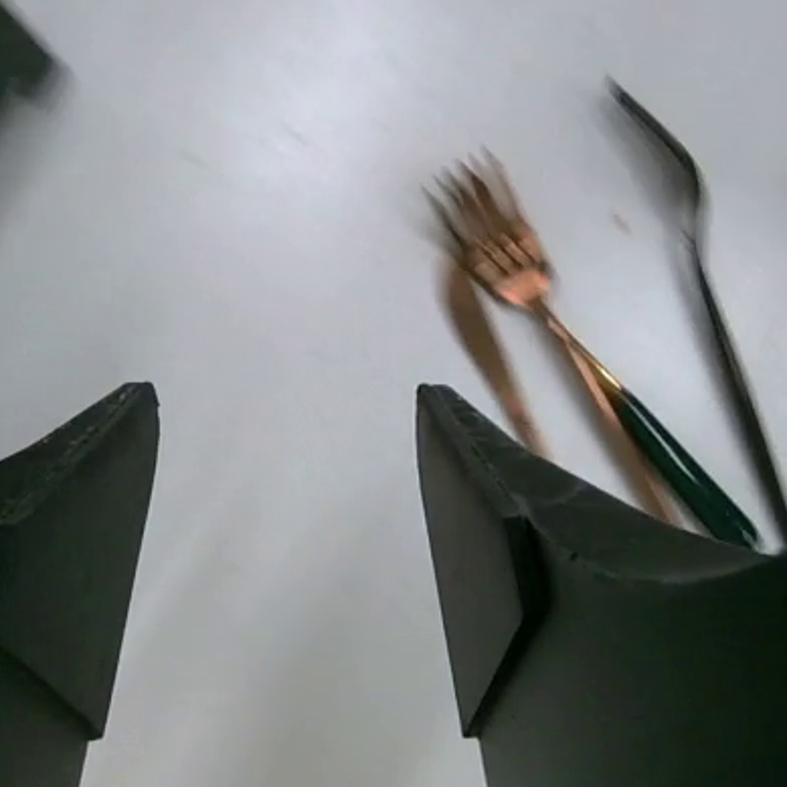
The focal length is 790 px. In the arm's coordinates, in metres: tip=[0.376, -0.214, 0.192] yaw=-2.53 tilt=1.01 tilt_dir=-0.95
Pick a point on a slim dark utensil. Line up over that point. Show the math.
Slim dark utensil: at (694, 187)
Going straight down, the gripper lands at: (310, 404)
Gap right in the image: about 0.156 m
Gap up in the image: about 0.085 m
Image right, in the arm's axes = (cos(yaw), sin(yaw)) = (cos(-2.53), sin(-2.53)) = (-0.819, -0.574)
Image up, in the arm's axes = (-sin(yaw), cos(yaw)) = (0.574, -0.819)
Move = gap right * image right + gap up * image up = 0.156 * (-0.819, -0.574) + 0.085 * (0.574, -0.819) = (-0.079, -0.159) m
New position = tip + move = (0.376, -0.214) + (-0.079, -0.159) = (0.297, -0.373) m
Length of the move = sqrt((-0.079)^2 + (-0.159)^2) = 0.178 m
Lined up already (within 0.02 m)? 0.178 >= 0.02, so no
